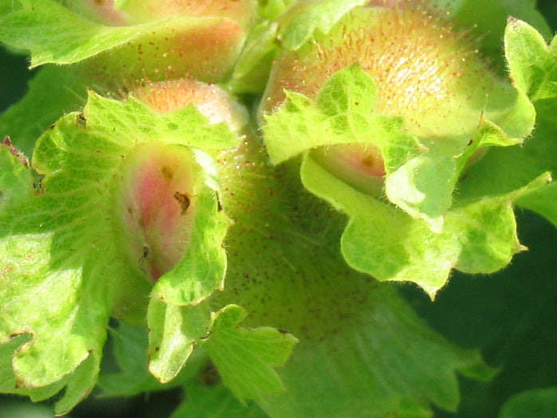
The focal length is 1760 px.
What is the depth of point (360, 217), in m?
0.112
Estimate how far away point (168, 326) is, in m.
0.110
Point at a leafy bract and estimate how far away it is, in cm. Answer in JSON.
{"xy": [460, 172], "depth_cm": 11.0}
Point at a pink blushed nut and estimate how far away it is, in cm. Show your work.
Position in the image: (400, 76)
Edge pixels: (265, 90), (497, 76)
Size in pixels = √((497 - 265)² + (90 - 76)²) = 232 px
Real size ≈ 1.5 cm
Depth = focal length × real size / size in pixels = 1760 × 1.5 / 232 = 11.4 cm
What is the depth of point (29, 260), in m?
0.112
